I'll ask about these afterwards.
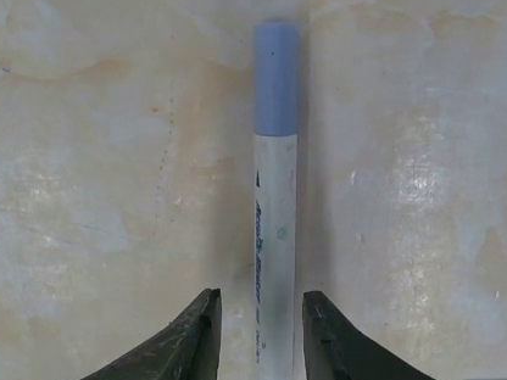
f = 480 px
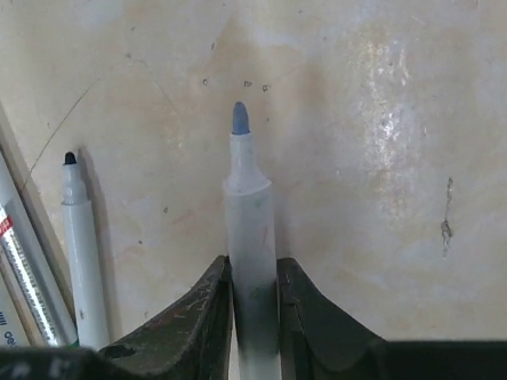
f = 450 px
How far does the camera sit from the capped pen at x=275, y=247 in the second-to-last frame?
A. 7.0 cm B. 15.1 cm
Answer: B. 15.1 cm
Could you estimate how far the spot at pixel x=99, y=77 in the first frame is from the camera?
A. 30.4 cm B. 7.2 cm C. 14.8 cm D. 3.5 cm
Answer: C. 14.8 cm
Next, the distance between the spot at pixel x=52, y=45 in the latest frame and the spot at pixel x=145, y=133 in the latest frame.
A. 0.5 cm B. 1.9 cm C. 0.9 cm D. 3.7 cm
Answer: D. 3.7 cm
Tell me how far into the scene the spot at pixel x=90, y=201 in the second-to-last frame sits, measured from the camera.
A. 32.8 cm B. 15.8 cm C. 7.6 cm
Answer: B. 15.8 cm
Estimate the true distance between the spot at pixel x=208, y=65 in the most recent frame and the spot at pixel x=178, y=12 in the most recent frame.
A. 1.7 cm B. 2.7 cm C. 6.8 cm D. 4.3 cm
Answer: A. 1.7 cm
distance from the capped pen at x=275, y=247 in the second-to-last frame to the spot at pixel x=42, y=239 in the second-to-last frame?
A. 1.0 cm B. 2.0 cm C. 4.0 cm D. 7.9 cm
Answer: D. 7.9 cm
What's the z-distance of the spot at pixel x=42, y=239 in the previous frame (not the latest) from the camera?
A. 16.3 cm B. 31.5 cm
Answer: A. 16.3 cm
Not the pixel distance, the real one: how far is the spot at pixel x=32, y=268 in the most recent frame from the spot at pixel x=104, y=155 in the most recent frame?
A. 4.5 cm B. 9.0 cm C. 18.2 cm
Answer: A. 4.5 cm
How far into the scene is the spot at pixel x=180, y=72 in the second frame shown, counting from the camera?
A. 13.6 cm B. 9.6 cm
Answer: A. 13.6 cm
